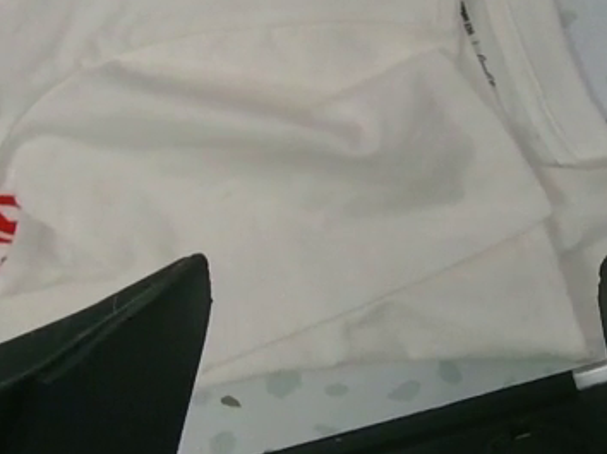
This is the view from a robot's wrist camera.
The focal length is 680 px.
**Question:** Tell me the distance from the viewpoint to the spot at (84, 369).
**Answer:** Somewhere near 9.7 centimetres.

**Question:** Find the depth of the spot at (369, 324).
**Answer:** Roughly 33.4 centimetres.

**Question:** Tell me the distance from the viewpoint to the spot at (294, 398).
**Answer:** It's about 35.2 centimetres away.

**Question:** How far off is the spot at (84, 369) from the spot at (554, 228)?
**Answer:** roughly 25.4 centimetres

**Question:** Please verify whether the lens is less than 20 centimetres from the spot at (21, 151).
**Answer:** no

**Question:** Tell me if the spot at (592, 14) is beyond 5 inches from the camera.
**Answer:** yes

